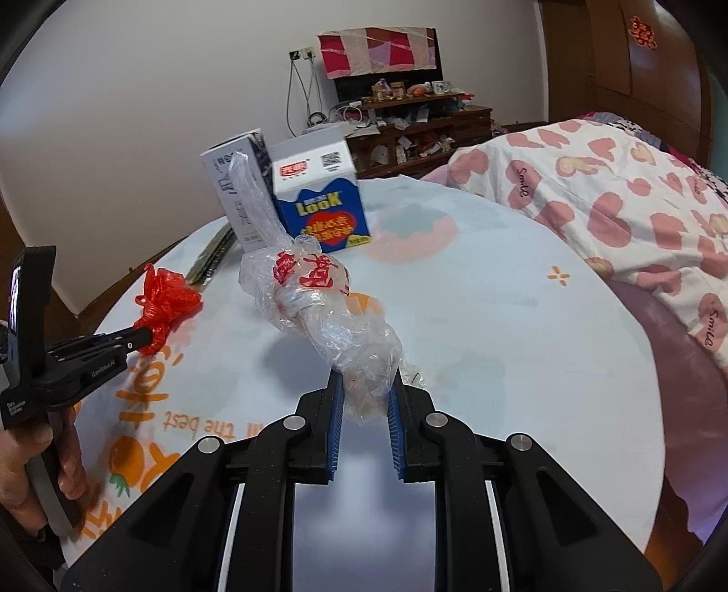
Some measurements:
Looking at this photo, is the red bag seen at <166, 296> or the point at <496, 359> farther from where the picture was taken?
Between the red bag seen at <166, 296> and the point at <496, 359>, the more distant from the lens is the red bag seen at <166, 296>.
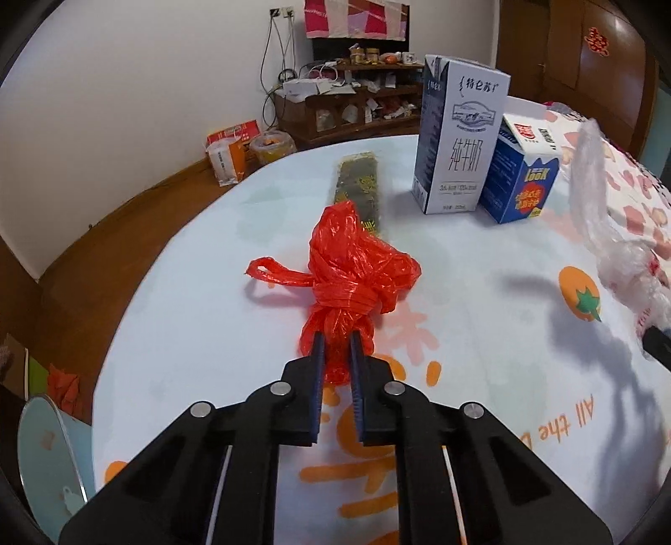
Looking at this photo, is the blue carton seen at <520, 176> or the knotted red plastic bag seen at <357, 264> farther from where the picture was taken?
Between the blue carton seen at <520, 176> and the knotted red plastic bag seen at <357, 264>, the more distant from the lens is the blue carton.
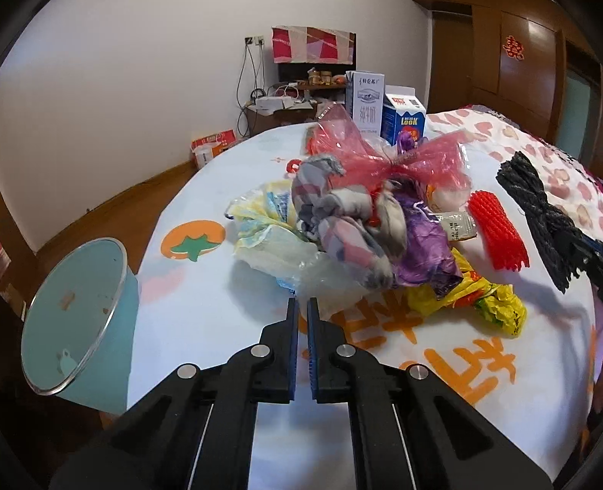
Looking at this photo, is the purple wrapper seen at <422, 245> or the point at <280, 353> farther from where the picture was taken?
Between the purple wrapper seen at <422, 245> and the point at <280, 353>, the more distant from the lens is the purple wrapper seen at <422, 245>.
